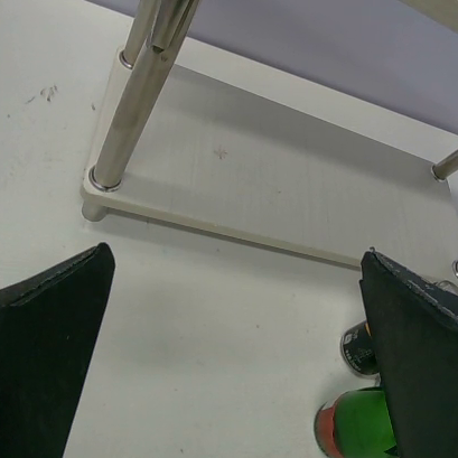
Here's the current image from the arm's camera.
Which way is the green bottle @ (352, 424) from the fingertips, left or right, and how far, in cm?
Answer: 9.8 centimeters to the right.
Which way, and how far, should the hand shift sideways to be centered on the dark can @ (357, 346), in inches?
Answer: 4.8 inches to the right.
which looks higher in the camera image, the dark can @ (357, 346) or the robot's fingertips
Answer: The robot's fingertips.
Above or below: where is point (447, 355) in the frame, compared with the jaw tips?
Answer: Below.
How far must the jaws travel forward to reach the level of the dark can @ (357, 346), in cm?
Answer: 10.9 centimeters.
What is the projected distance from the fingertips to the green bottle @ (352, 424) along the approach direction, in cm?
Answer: 2.0 centimeters.
